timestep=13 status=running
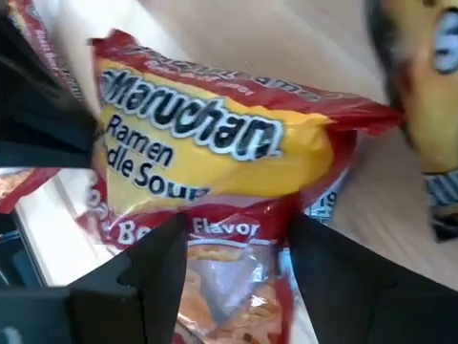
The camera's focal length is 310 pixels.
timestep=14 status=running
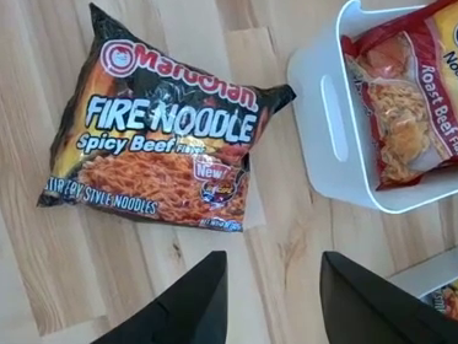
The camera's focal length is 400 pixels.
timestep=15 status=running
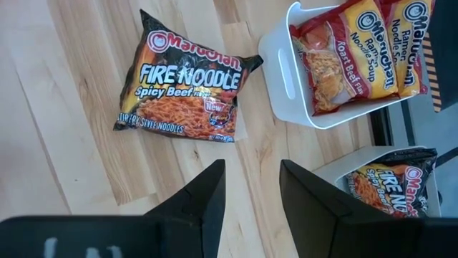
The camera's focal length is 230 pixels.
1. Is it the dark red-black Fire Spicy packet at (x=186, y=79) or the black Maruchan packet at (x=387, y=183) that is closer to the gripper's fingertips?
the dark red-black Fire Spicy packet
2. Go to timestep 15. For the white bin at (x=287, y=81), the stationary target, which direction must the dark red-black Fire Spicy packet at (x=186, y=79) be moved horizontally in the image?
right
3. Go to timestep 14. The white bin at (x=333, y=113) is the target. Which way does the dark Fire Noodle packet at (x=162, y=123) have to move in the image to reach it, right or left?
right
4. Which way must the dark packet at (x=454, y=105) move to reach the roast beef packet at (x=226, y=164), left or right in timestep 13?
left
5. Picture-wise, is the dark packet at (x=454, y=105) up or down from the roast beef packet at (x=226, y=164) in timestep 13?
up
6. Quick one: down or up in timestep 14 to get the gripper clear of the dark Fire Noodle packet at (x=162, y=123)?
down
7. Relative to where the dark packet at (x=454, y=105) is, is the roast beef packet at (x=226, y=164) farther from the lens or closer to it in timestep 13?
farther
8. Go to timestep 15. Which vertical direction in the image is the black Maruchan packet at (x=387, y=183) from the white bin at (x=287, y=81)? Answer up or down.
down
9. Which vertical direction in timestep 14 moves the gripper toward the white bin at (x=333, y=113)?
up
